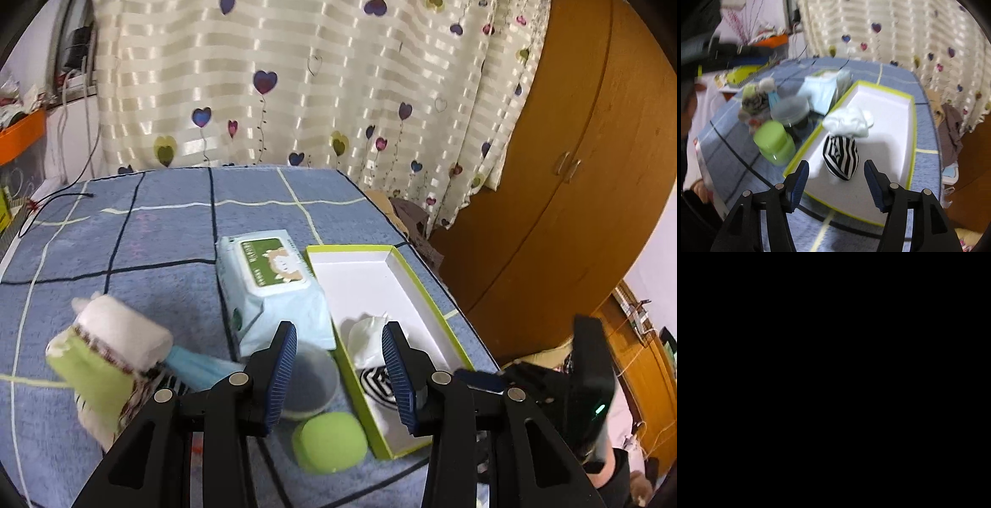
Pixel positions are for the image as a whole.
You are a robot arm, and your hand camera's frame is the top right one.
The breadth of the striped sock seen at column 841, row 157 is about 53 mm.
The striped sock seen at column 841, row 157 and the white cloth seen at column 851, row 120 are 53 mm apart.
